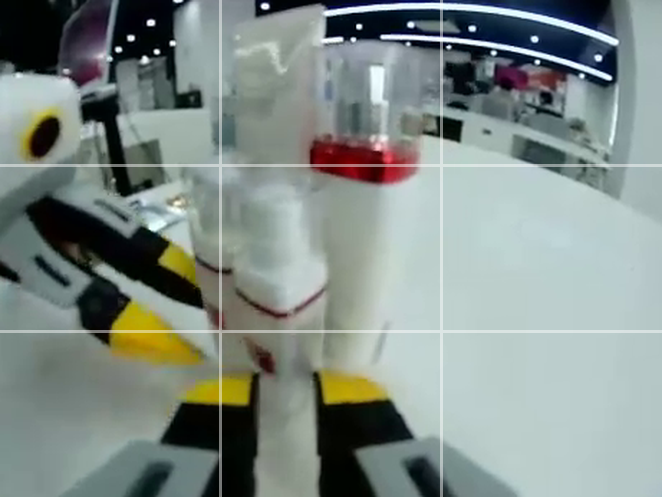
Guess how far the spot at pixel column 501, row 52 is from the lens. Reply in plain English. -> 382.7 centimetres, roughly.
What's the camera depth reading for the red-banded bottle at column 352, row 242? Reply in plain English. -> Depth: 11.3 centimetres.
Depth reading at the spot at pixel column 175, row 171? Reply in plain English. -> About 178.8 centimetres from the camera.
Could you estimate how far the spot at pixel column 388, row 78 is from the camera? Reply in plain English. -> Roughly 8.5 centimetres from the viewpoint.
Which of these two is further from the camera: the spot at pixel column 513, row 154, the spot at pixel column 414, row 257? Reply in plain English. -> That's the spot at pixel column 513, row 154.
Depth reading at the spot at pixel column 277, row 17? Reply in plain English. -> Roughly 10.4 centimetres from the viewpoint.
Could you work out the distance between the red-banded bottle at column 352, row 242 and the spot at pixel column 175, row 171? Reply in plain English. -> Estimated: 204.2 centimetres.
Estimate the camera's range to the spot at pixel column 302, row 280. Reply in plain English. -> Close to 9.9 centimetres.
